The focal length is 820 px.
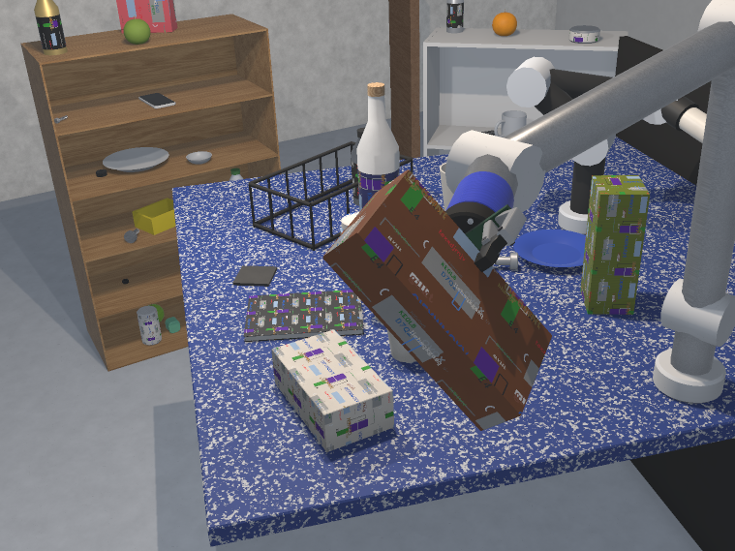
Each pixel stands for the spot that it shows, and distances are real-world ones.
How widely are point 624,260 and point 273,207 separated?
2.495 feet

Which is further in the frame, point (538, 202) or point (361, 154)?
point (538, 202)

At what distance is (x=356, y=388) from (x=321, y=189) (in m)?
0.78

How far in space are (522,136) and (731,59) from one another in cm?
25.0

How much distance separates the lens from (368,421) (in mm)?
1046

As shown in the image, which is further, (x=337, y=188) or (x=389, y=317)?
(x=337, y=188)

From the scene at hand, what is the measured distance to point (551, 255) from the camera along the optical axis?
147.7 centimetres

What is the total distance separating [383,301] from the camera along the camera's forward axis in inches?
22.46

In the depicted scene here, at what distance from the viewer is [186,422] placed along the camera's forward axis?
2416mm

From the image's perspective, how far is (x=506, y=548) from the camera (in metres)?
1.95

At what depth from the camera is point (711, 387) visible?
1081mm

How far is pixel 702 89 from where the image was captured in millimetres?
1674

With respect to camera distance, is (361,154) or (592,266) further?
(361,154)

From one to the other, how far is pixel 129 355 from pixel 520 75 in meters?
1.77

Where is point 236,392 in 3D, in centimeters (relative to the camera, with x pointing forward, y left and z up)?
(115.2, 18.4, -16.5)

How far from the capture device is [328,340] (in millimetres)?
1153

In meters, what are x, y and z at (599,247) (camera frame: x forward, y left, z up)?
(1.245, -0.352, 0.043)
